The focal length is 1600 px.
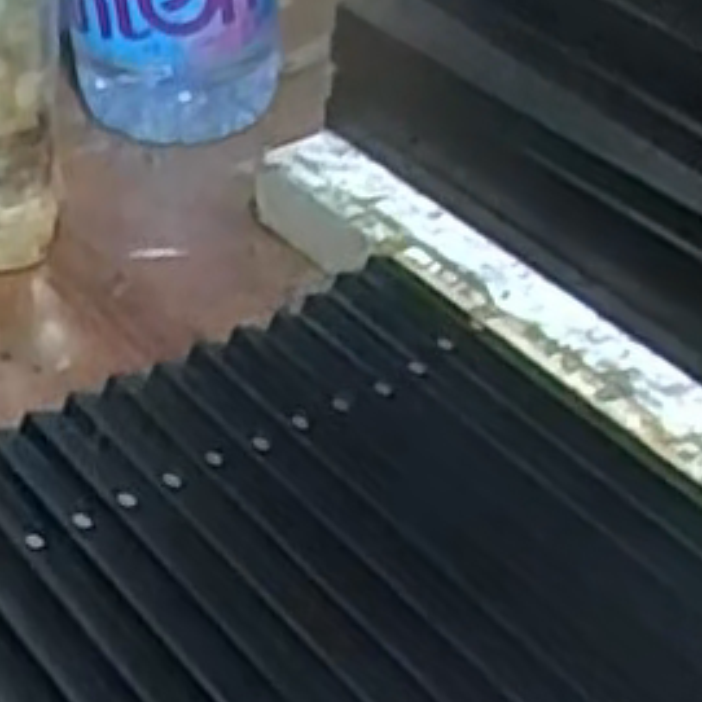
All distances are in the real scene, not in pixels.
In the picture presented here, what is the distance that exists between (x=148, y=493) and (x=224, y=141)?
0.28m

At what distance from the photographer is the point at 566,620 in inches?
20.17

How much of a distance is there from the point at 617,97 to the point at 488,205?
0.09m

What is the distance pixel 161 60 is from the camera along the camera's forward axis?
75.4cm

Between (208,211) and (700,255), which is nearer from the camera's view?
(700,255)

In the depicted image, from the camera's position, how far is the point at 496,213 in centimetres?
66.3

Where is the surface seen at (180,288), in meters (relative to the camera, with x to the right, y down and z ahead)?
(-0.075, -0.027, 0.698)

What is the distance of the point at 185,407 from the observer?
1.903 feet

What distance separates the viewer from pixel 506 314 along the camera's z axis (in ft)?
2.06

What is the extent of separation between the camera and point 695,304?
0.60 m

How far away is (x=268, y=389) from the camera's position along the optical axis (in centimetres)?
58.9

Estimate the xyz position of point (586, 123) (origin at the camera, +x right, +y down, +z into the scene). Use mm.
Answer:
(89, -86, 608)

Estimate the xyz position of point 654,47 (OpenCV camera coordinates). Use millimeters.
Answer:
(106, -106, 562)

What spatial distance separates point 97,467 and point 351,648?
0.12 metres

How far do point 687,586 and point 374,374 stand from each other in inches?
5.44

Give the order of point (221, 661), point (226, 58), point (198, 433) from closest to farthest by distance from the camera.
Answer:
point (221, 661), point (198, 433), point (226, 58)

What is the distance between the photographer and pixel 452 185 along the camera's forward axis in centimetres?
67.6

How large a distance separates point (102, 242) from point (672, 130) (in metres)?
0.28

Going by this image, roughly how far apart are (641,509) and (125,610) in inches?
6.92

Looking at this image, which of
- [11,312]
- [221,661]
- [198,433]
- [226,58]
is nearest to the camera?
[221,661]

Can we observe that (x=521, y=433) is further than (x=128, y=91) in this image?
No

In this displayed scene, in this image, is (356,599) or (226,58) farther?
(226,58)

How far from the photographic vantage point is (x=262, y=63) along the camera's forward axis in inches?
30.68
